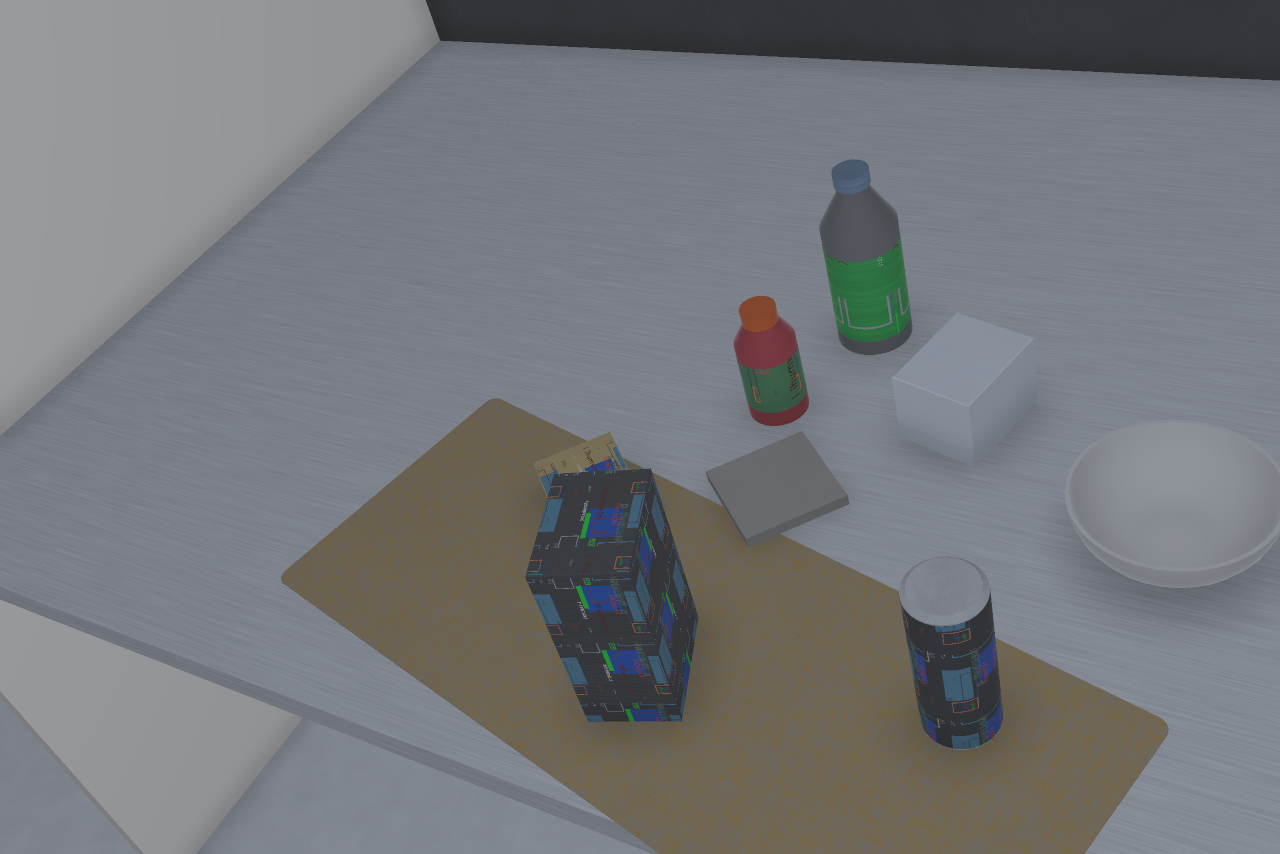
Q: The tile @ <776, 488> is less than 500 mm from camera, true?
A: No.
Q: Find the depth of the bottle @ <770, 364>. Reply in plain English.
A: From the viewpoint of this photo, the bottle @ <770, 364> is 1110 mm away.
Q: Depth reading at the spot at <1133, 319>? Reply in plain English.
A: From the lens, the spot at <1133, 319> is about 1148 mm away.
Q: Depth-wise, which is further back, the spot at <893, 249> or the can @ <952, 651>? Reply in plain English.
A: Between the spot at <893, 249> and the can @ <952, 651>, the greater distance from the camera belongs to the spot at <893, 249>.
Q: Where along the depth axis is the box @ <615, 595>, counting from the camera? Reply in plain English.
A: Relative to the camera, the box @ <615, 595> sits at a depth of 870 mm.
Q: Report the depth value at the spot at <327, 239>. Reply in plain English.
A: From where the picture was taken, the spot at <327, 239> is about 1557 mm away.
